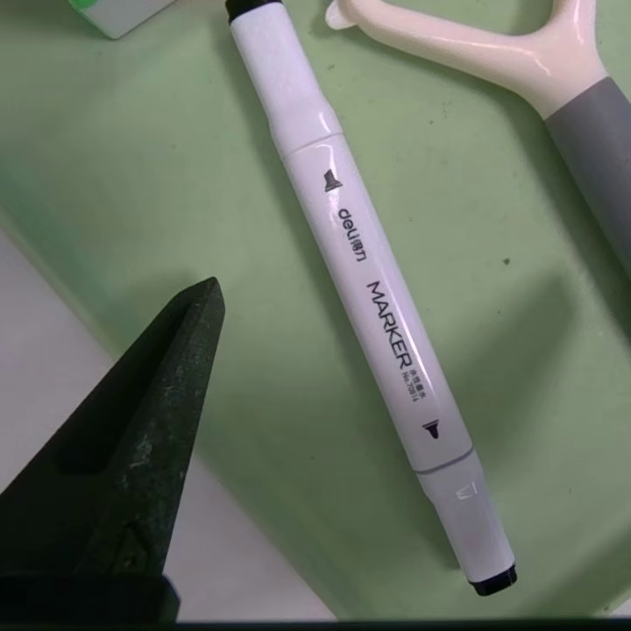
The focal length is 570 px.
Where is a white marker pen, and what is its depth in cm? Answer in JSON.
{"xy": [308, 137], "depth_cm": 12.9}
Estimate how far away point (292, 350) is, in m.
0.15
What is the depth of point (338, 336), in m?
0.15
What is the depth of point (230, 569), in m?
0.15
